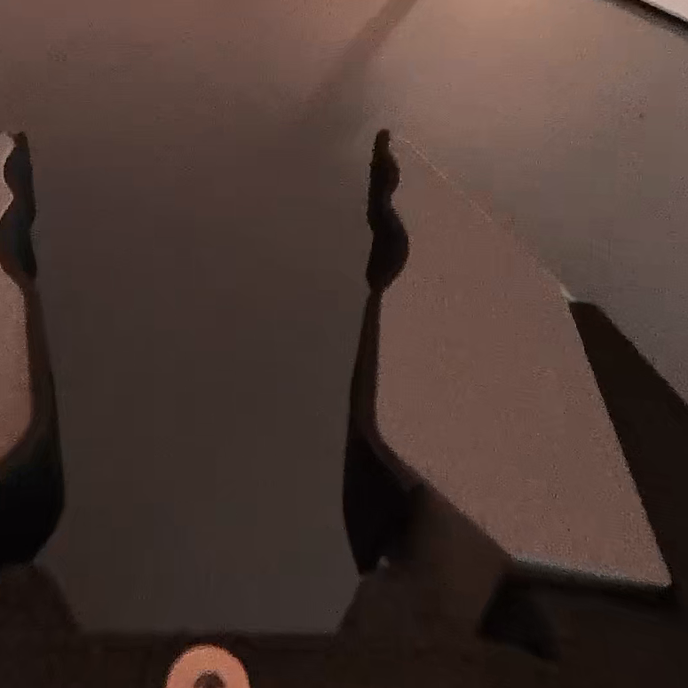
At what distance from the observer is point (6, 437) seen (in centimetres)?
7.0

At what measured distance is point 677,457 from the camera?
0.273ft

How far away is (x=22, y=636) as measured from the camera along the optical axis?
5.7cm

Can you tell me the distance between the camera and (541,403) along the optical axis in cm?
8.6

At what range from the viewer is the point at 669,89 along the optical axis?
249mm
